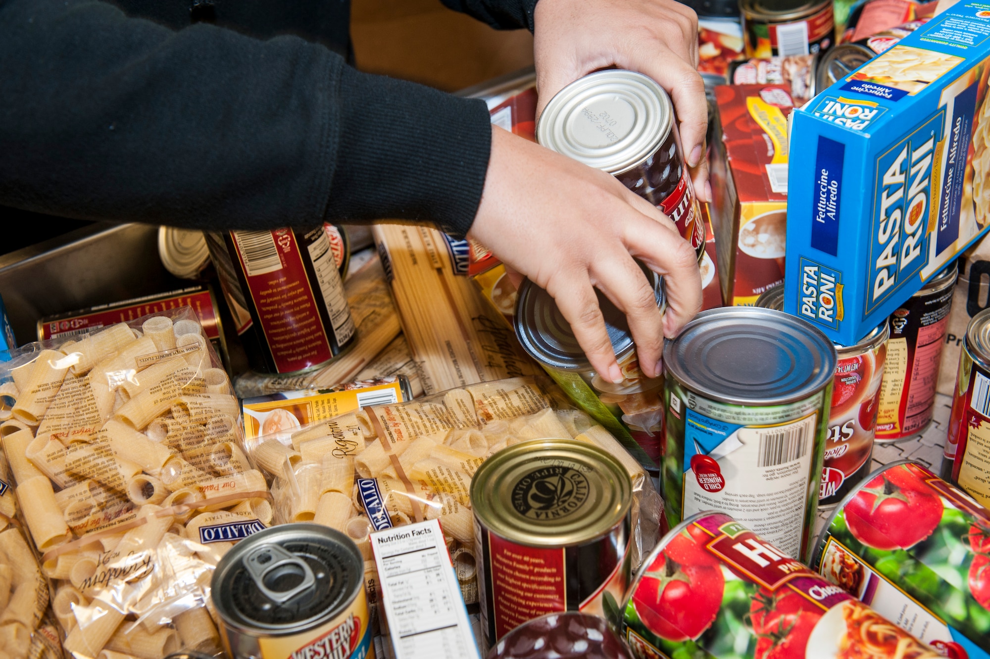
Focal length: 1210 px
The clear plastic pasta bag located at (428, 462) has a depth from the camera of 616 millimetres.
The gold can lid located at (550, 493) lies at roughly 533 millimetres from the camera.
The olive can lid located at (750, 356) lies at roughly 574 millimetres from the camera.
